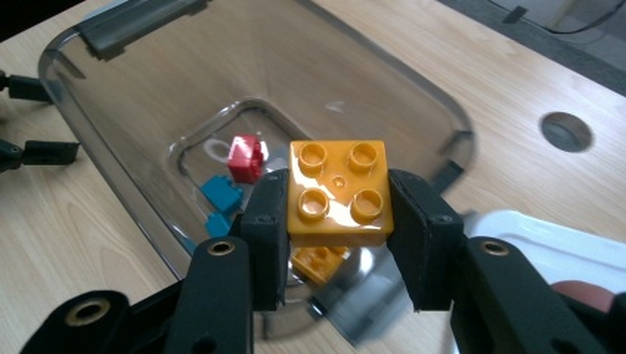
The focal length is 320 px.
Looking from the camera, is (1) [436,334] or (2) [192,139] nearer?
(1) [436,334]

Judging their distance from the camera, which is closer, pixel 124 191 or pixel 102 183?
pixel 124 191

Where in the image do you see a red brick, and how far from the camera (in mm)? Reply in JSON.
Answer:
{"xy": [247, 157], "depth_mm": 270}

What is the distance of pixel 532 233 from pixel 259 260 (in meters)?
0.270

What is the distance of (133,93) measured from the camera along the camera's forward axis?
10.21 inches

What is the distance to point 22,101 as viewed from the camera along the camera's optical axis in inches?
13.59

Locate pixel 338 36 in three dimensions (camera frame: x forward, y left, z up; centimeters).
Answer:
(21.0, -1.8, 9.3)

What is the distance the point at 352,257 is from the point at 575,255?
0.747ft

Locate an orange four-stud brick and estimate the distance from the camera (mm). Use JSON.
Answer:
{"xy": [340, 193], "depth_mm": 98}

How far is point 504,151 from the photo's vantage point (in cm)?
31.0

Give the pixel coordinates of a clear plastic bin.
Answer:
(109,95)

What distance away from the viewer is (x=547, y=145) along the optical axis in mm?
313

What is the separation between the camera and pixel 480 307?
0.060 meters

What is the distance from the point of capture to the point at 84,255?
268mm

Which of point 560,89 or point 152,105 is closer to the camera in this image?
point 152,105

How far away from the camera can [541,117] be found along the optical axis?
0.328 meters

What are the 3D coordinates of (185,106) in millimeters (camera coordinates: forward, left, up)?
(310, 123, 68)

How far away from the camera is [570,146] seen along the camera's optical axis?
31.5 centimetres

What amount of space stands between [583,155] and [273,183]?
1.140 ft

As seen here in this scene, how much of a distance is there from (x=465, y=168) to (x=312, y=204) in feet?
0.322
